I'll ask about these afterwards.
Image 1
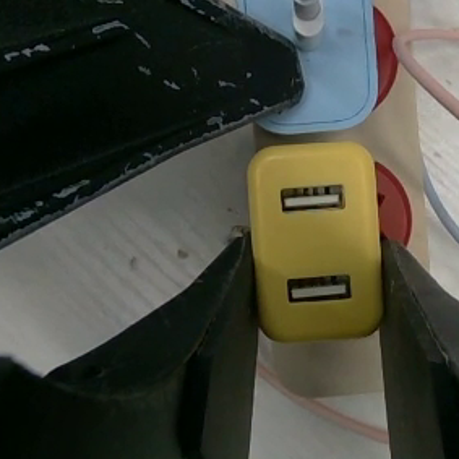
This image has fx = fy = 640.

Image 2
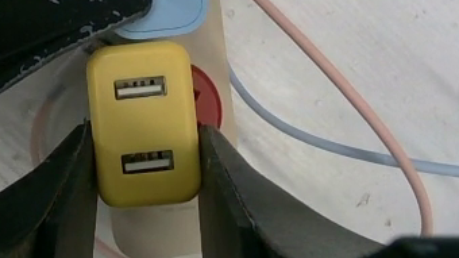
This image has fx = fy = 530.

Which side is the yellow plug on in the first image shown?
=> right
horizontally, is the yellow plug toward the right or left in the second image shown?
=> left
